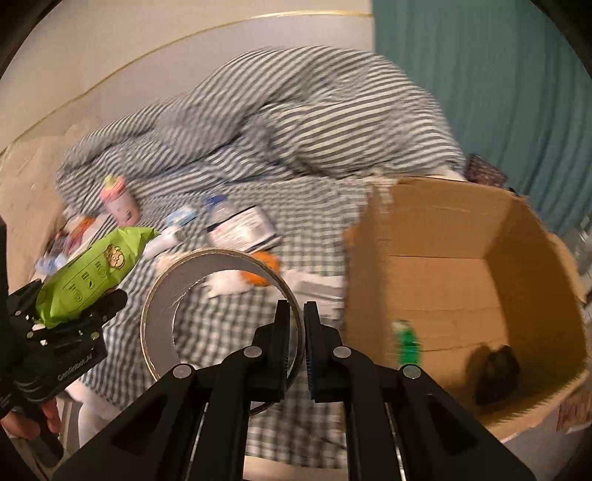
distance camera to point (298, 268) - 37.9 centimeters
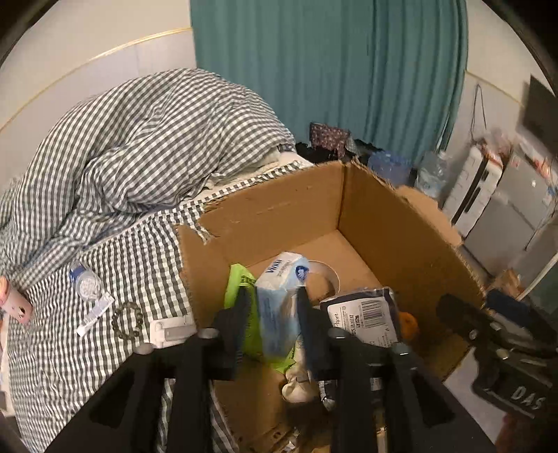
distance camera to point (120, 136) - 37.1 centimeters
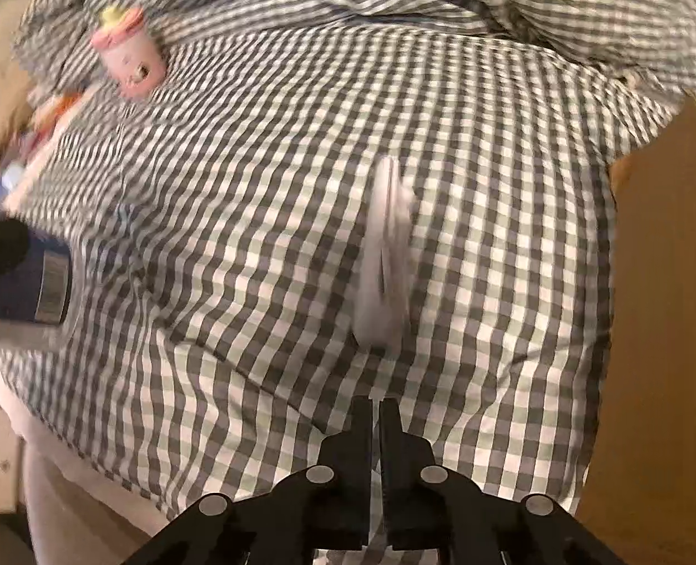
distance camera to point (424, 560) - 14.8 centimeters
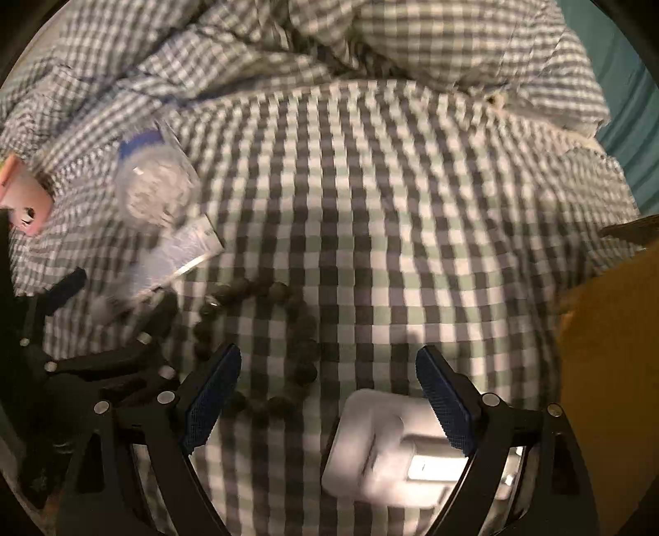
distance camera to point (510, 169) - 14.8 centimeters
